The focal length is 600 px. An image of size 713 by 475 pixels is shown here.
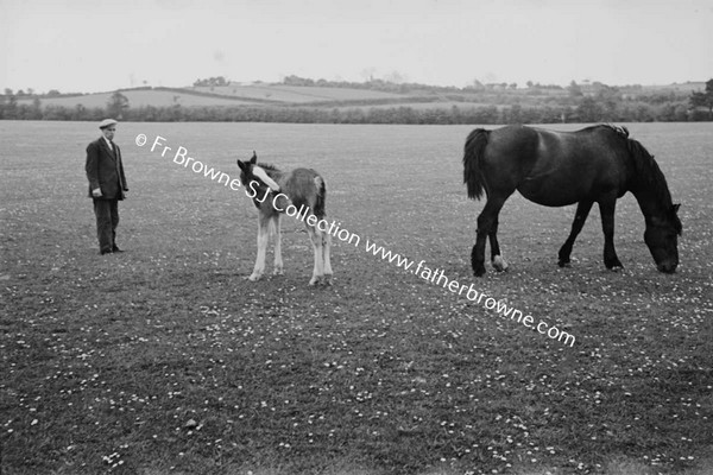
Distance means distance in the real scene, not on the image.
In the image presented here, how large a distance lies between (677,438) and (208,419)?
4.60 meters

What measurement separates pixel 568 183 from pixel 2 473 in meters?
10.1

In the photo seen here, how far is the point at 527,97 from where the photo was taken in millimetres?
73500

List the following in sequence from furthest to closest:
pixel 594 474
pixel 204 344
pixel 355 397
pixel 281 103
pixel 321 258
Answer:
1. pixel 281 103
2. pixel 321 258
3. pixel 204 344
4. pixel 355 397
5. pixel 594 474

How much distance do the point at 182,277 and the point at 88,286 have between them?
64.6 inches

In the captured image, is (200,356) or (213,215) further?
(213,215)

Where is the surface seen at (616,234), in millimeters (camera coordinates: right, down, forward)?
(6908, -79, 16016)

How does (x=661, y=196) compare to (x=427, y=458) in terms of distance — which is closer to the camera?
(x=427, y=458)

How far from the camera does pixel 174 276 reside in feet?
38.0

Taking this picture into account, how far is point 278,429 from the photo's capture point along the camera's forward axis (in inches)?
234

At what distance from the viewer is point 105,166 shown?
13.4 meters

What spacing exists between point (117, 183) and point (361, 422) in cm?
969

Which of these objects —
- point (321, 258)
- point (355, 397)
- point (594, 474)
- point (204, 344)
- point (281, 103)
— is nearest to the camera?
point (594, 474)

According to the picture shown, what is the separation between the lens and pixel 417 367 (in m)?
7.39

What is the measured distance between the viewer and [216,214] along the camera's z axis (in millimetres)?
19391

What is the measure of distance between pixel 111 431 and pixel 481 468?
356 cm

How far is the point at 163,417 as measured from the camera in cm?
618

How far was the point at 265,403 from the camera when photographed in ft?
21.2

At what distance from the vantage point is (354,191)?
24562 mm

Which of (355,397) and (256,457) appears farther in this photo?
(355,397)

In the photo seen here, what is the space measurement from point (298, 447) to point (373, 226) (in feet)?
39.3

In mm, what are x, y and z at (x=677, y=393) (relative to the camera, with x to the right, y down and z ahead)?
(3588, 1744, 6719)

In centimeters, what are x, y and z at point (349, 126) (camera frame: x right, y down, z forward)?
(-68, -1158, 6272)
